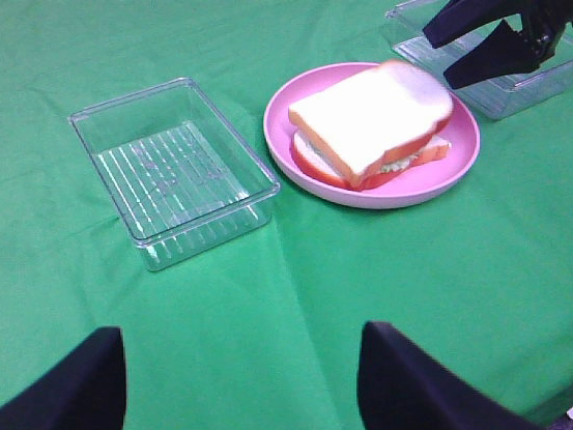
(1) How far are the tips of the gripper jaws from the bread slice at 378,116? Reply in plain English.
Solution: Straight-line range from the fingertips to the bread slice at 378,116: 41.8 centimeters.
